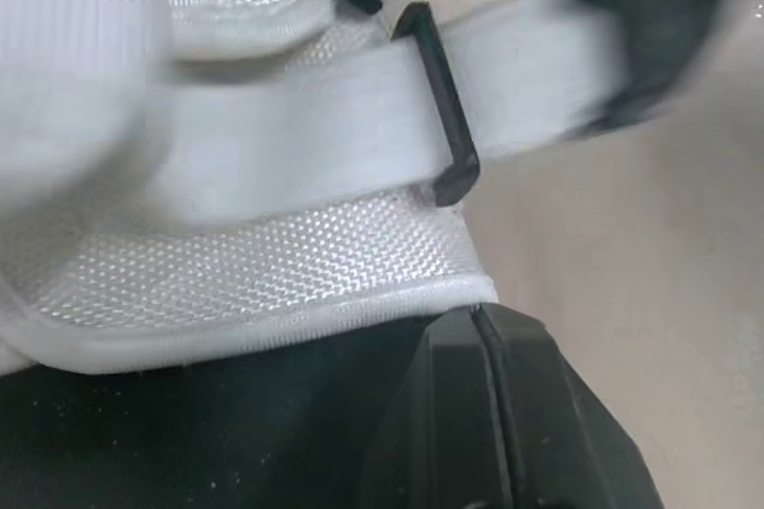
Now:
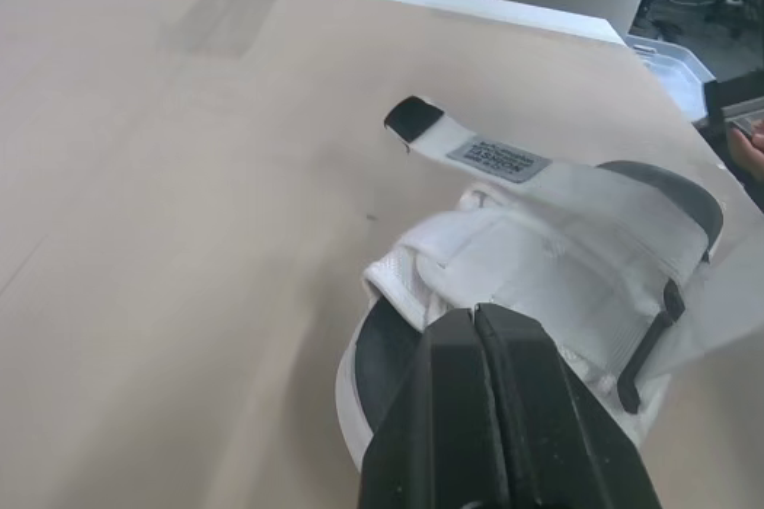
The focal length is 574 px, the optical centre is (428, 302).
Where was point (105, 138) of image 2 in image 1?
out of view
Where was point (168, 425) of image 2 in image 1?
out of view
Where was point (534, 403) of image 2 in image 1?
on the gripper
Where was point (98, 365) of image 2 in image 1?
out of view
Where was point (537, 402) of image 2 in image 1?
on the gripper
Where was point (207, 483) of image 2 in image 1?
out of view
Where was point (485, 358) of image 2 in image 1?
on the gripper
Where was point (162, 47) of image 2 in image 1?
out of view
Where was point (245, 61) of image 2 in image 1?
out of view
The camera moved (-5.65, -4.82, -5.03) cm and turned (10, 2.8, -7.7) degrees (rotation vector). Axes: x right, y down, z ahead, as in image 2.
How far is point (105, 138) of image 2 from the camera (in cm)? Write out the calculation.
Same point in image 1: out of view, so can't triangulate
Depth ≈ 29.3 cm
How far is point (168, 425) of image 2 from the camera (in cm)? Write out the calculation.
Same point in image 1: out of view, so can't triangulate
Depth ≈ 18.0 cm
